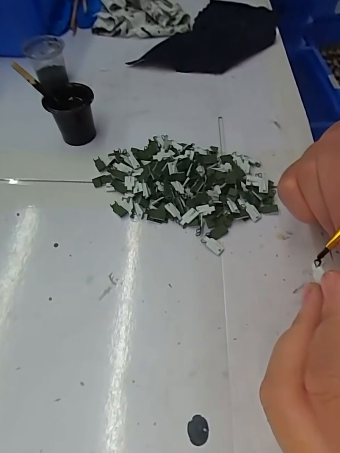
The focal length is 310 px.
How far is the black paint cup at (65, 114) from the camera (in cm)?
24.5
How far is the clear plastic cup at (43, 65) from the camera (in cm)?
29.3
